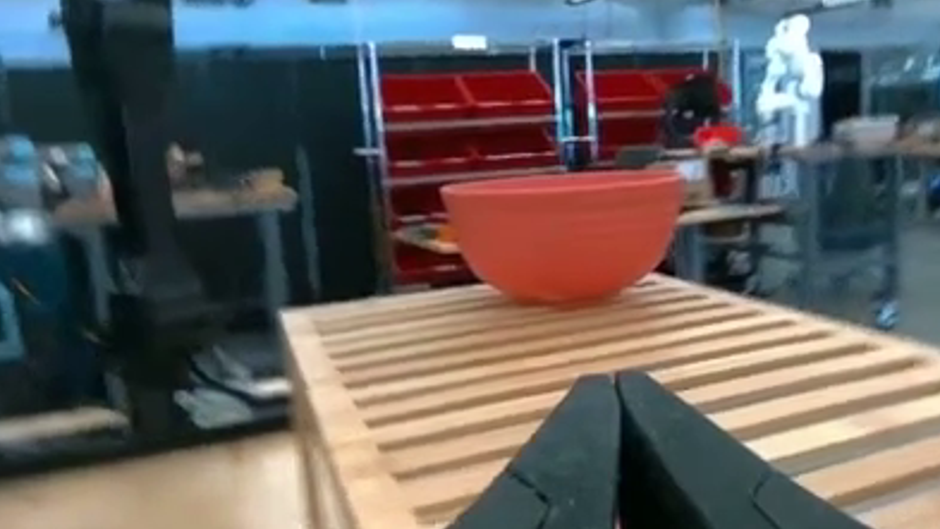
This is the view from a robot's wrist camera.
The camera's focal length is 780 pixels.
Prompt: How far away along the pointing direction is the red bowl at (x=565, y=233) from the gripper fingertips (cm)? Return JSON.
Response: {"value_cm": 30.6}

